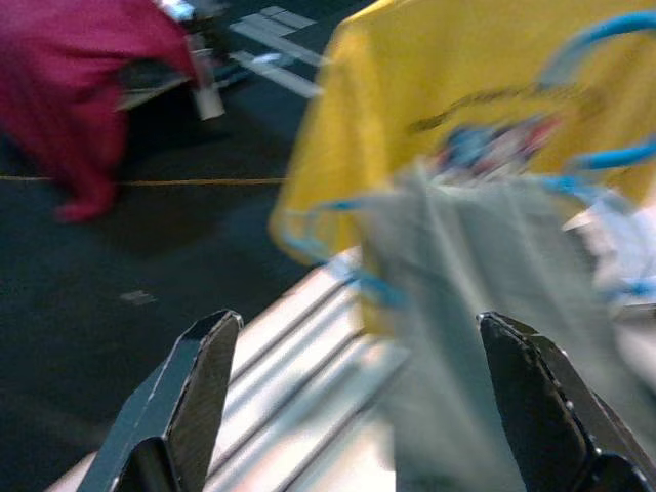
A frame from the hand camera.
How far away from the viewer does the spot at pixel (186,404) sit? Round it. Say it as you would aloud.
eight centimetres
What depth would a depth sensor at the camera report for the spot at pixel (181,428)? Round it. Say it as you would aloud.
seven centimetres
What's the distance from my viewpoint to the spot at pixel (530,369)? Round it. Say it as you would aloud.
nine centimetres
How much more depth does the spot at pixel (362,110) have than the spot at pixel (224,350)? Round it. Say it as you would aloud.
twenty-nine centimetres
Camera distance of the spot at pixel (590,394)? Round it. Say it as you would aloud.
seven centimetres
